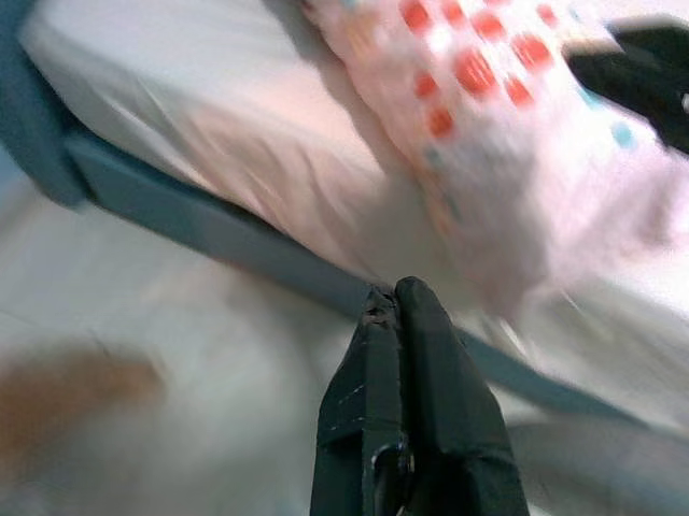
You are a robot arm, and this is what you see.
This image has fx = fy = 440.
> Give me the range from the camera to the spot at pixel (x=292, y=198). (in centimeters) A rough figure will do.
I'd estimate 55 centimeters.
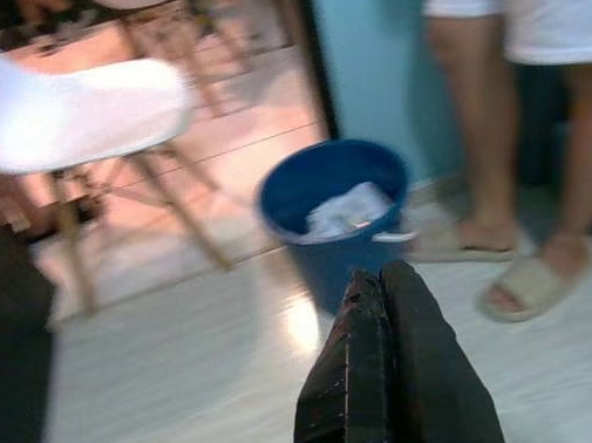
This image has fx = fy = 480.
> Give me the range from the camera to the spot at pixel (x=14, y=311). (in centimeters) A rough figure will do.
I'd estimate 104 centimeters.
